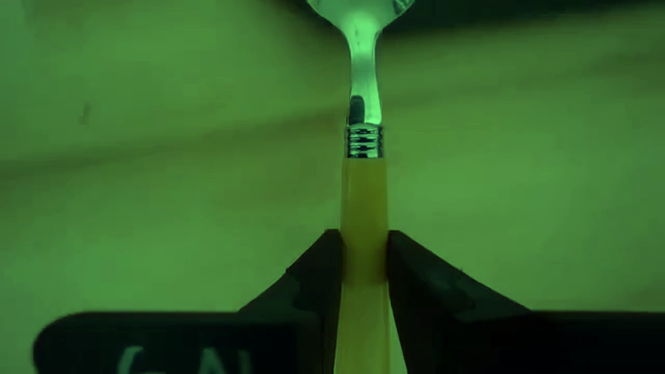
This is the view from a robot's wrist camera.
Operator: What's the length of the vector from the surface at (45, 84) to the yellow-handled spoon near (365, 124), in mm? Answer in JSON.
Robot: {"estimate_mm": 149}
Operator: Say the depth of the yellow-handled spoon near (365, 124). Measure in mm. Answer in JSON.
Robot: {"estimate_mm": 97}
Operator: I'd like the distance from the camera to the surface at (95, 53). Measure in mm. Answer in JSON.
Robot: {"estimate_mm": 149}
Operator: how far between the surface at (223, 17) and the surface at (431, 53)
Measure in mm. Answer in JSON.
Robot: {"estimate_mm": 101}
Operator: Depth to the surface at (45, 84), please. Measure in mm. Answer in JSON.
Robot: {"estimate_mm": 148}
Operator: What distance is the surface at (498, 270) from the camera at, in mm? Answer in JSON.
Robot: {"estimate_mm": 181}
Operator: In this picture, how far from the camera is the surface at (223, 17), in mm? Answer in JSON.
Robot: {"estimate_mm": 154}
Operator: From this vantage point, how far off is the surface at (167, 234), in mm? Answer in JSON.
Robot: {"estimate_mm": 160}
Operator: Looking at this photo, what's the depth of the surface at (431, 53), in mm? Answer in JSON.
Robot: {"estimate_mm": 167}
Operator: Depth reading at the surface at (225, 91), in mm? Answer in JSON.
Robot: {"estimate_mm": 157}
